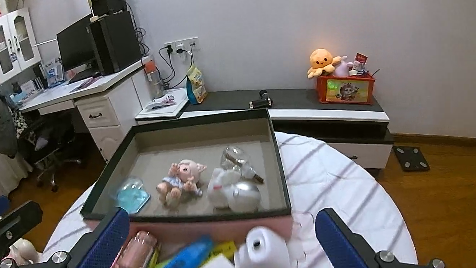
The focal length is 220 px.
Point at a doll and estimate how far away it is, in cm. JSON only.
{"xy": [184, 175], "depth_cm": 32.6}
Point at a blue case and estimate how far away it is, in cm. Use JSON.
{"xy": [190, 258], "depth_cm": 22.1}
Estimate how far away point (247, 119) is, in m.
0.419
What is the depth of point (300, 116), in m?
1.058
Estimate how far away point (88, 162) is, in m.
1.798
